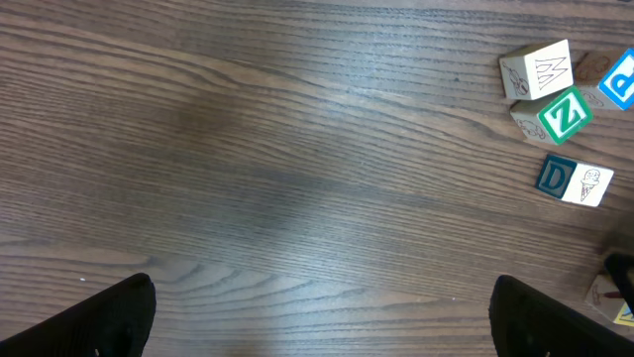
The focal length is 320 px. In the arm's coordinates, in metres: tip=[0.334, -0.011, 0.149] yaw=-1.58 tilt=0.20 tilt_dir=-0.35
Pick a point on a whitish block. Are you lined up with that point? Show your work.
Whitish block: pixel (536, 67)
Where the gripper would land: (303, 168)
Offset right in the image: about 0.150 m
Offset up in the image: about 0.075 m
Image right, in the arm's axes = (cos(yaw), sin(yaw)) = (cos(-1.58), sin(-1.58)) = (-0.009, -1.000)
Image up, in the arm's axes = (-sin(yaw), cos(yaw)) = (1.000, -0.009)
Move = offset right * image right + offset up * image up = 0.150 * (-0.009, -1.000) + 0.075 * (1.000, -0.009) = (0.074, -0.151) m
New position = tip + move = (0.334, -0.011) + (0.074, -0.151) = (0.408, -0.162) m
Distance to move = sqrt(0.074^2 + (-0.151)^2) = 0.168 m
Lined up (within 0.02 m)? 0.168 >= 0.02, so no
